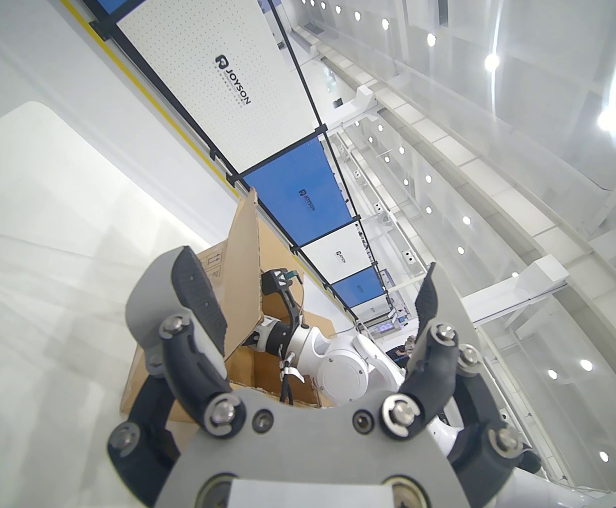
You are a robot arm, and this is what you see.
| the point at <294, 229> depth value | 3.37 meters |
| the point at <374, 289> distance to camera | 5.03 meters |
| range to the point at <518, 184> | 4.44 meters |
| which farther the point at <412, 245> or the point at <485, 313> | the point at <412, 245> |
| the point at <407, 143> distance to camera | 6.44 meters |
